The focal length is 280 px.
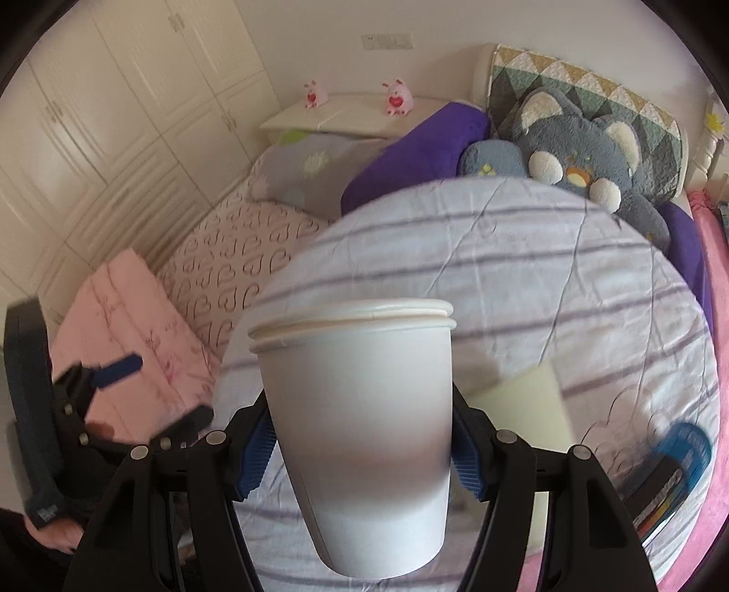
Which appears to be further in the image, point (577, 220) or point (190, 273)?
point (190, 273)

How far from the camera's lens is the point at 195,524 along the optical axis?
40mm

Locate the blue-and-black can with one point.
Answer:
[675, 469]

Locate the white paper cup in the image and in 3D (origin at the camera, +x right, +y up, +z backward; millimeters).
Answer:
(360, 410), at (0, -24, -67)

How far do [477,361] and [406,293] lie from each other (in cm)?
8.3

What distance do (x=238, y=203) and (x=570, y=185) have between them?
1.301m

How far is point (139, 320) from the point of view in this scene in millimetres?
664

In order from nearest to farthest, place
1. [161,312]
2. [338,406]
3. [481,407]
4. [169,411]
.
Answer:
[338,406] < [481,407] < [169,411] < [161,312]

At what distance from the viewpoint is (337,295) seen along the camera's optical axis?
0.251 metres

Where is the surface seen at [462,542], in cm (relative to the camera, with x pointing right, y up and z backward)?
(7.1, -16.0, -13.6)

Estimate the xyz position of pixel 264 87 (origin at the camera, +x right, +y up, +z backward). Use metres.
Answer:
(-0.631, 1.487, -1.335)

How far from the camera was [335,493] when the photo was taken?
68 millimetres

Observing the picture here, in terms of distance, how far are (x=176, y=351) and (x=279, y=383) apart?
2.283ft

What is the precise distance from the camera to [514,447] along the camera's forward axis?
0.067 meters

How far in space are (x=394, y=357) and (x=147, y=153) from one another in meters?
1.771

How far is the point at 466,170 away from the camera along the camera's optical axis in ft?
2.089

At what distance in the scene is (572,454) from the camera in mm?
61

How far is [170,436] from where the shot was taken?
12.8 cm

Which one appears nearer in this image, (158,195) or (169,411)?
(169,411)
